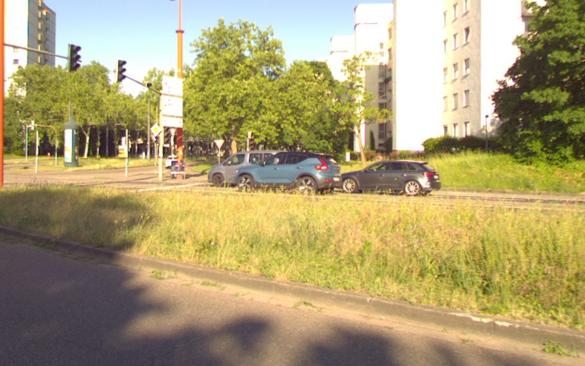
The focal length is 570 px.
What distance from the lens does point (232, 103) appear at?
59.7m

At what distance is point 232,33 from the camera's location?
202 ft

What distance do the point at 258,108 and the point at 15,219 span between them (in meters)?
49.5

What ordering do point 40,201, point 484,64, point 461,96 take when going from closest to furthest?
1. point 40,201
2. point 484,64
3. point 461,96

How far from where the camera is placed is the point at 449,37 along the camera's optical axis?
5627cm

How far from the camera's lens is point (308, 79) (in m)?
62.1

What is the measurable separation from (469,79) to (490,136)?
1045 centimetres

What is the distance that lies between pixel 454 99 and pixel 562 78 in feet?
82.6

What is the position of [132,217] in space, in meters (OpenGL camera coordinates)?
(-2.63, -0.56, -9.05)

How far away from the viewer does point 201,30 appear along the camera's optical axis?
61.3 metres

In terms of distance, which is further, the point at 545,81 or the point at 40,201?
the point at 545,81

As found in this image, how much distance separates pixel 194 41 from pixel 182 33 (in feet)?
78.9

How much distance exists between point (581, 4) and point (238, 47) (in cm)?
3872

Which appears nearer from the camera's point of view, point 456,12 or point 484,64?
point 484,64

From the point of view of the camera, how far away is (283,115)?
6050 cm

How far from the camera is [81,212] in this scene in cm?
959

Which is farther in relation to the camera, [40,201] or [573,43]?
[573,43]

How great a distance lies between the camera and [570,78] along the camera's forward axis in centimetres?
3350

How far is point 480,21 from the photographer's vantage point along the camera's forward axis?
1951 inches

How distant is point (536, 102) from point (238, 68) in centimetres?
3320

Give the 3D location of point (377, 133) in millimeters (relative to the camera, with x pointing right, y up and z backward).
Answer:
(11424, 6714, -79773)

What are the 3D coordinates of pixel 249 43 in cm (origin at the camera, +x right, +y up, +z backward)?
(-472, 1455, -6017)

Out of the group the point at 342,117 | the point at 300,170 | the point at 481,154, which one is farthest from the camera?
the point at 342,117
